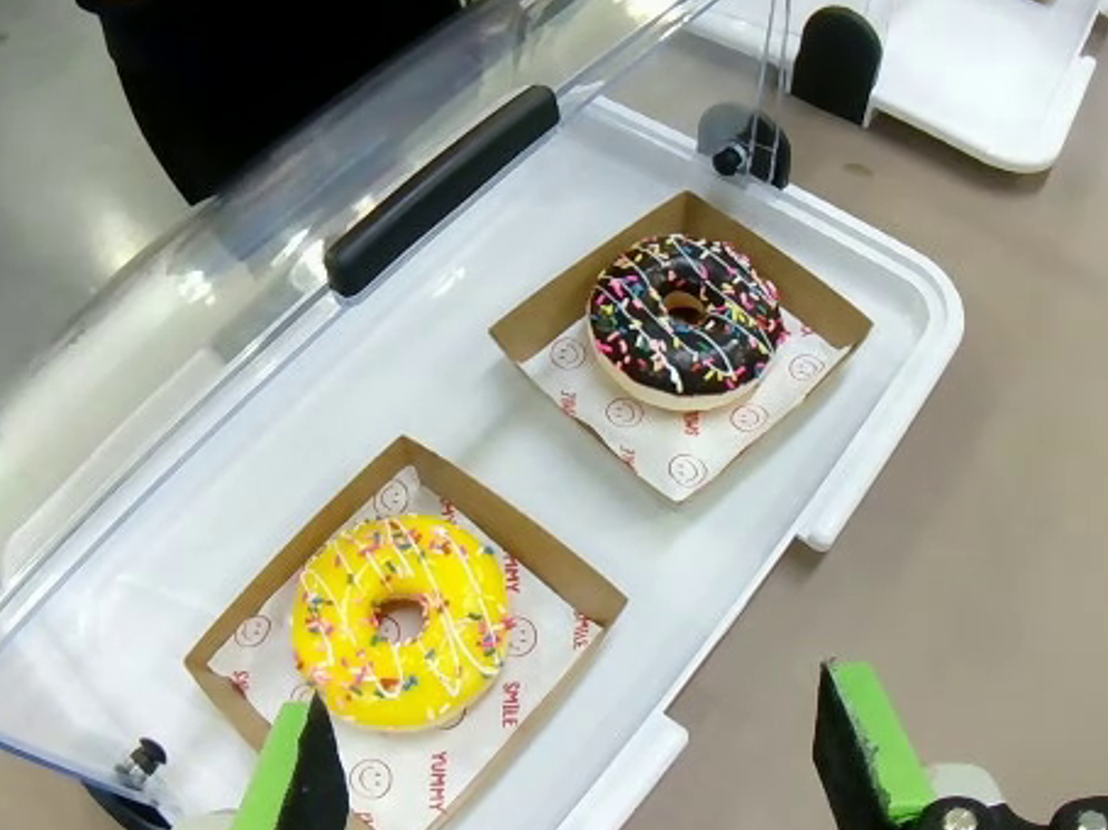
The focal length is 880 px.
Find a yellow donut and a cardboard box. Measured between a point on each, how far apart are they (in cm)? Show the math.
Yellow donut: pixel (379, 684), depth: about 33.7 cm
Cardboard box: pixel (511, 528), depth: about 38.0 cm
Gap in the image plane: about 7.8 cm
Depth gap = 38.0 - 33.7 = 4.3 cm
Straight-line distance = sqrt(gap in the image plane^2 + depth gap^2) = sqrt(7.8^2 + 4.3^2) = 8.9 cm
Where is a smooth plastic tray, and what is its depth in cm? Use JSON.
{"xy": [135, 587], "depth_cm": 40.2}
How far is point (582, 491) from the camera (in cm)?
40.9
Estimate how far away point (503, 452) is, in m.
0.42
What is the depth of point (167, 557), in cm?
40.9
